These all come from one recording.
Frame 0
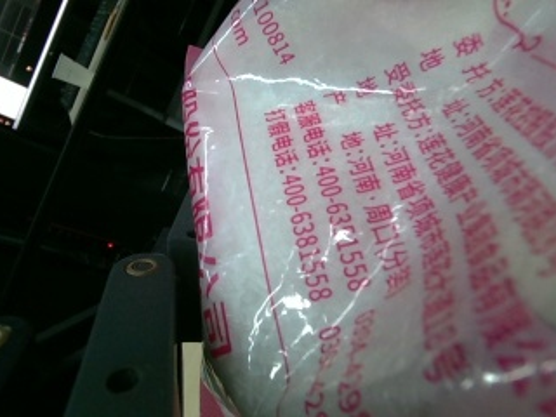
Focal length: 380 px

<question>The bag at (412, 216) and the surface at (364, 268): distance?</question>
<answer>1.6 cm</answer>
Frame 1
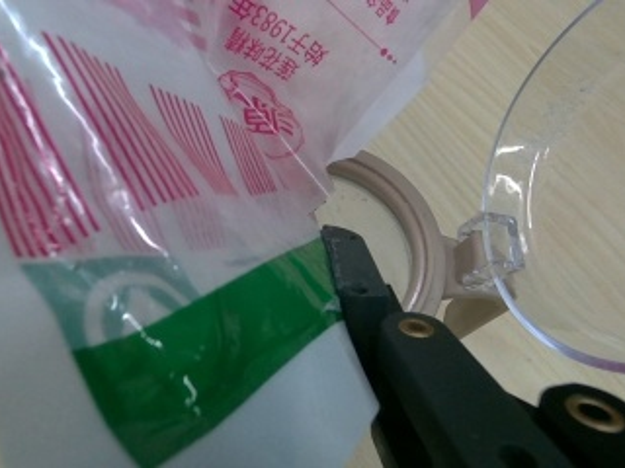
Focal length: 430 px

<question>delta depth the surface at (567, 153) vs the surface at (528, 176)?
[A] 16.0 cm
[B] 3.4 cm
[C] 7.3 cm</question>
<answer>[A]</answer>
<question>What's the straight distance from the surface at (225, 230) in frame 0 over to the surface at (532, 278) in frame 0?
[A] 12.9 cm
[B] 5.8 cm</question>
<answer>[B]</answer>
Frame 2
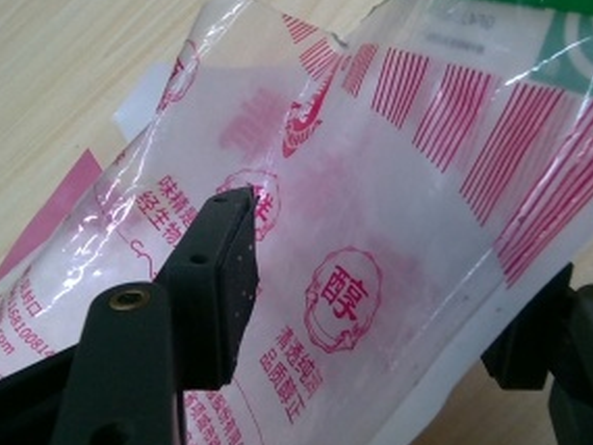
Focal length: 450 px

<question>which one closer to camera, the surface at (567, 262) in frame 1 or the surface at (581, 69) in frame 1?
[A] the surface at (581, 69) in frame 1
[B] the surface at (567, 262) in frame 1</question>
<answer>[A]</answer>
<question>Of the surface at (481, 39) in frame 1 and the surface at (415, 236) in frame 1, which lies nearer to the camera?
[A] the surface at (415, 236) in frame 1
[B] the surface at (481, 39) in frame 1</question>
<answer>[A]</answer>
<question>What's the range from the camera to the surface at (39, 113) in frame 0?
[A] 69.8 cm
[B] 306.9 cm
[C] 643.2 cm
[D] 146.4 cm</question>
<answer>[D]</answer>
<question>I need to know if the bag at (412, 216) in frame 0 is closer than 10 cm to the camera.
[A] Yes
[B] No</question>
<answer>[A]</answer>
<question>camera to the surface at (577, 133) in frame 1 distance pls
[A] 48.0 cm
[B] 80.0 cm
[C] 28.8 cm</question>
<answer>[C]</answer>
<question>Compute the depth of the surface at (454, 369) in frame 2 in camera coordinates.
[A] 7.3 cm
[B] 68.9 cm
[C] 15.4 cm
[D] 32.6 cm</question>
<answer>[A]</answer>
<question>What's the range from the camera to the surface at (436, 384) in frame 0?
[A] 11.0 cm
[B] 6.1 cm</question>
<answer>[B]</answer>
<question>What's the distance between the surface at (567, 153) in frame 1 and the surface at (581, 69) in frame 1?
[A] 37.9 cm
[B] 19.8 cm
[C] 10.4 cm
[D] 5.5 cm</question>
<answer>[B]</answer>
